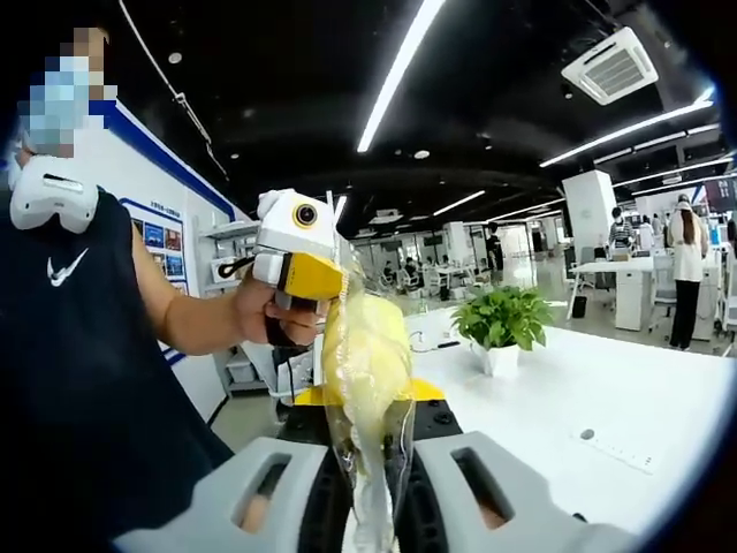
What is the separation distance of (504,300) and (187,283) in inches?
94.66

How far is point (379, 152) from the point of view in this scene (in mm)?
3184

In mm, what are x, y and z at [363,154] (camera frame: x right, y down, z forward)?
(-102, -1667, 3185)

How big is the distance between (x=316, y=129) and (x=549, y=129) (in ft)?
10.52

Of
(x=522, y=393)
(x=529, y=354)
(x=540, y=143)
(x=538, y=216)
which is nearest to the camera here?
(x=522, y=393)

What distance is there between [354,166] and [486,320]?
11.007ft

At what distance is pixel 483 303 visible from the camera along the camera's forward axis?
733 millimetres

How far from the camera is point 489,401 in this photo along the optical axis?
1.949 ft

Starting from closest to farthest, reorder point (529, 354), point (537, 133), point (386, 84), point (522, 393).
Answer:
point (522, 393)
point (529, 354)
point (386, 84)
point (537, 133)

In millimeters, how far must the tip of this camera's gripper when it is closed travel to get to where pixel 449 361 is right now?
952

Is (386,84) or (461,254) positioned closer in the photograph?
(386,84)

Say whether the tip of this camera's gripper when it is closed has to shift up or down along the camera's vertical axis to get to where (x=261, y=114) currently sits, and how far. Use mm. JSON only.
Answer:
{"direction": "up", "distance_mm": 1625}

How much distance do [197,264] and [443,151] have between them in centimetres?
359.3

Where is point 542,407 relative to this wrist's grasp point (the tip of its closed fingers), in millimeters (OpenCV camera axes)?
(468, 322, 340)

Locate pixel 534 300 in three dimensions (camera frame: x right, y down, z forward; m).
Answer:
(0.534, 0.092, 0.655)

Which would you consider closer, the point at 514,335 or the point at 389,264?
the point at 514,335

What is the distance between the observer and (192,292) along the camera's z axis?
1.89 metres

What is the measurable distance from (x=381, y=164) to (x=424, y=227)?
8.592 ft

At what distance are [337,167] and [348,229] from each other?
2393mm

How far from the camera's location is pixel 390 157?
3348 millimetres

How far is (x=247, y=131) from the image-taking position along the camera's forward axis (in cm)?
206.6

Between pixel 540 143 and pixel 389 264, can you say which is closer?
pixel 540 143

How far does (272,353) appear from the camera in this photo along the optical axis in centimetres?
150.2

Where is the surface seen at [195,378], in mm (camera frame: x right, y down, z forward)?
(-1605, 977, 1634)

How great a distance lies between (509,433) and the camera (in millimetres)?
427

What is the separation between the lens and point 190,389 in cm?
149.6

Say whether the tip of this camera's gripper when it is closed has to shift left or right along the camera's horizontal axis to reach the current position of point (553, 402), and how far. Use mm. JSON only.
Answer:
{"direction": "right", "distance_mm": 507}
